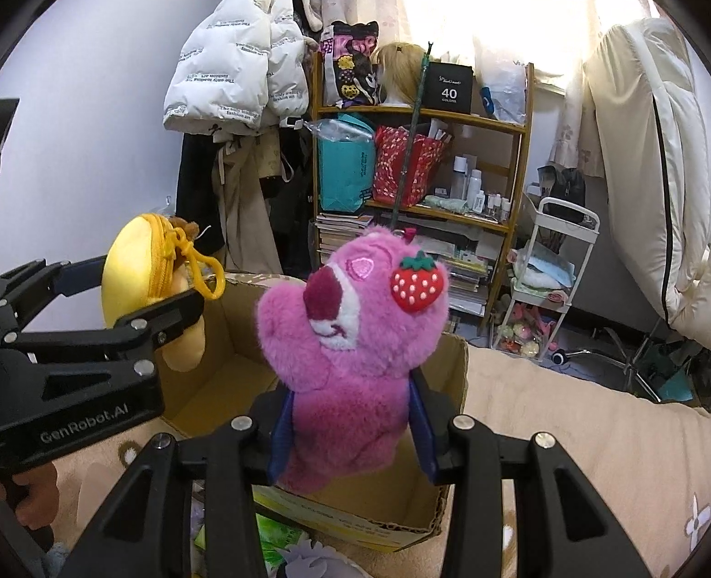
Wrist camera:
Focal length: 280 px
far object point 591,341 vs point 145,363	point 591,341
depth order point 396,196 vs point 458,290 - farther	point 458,290
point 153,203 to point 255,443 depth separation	81.7 centimetres
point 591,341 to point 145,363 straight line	138.8 centimetres
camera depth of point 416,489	18.4 centimetres
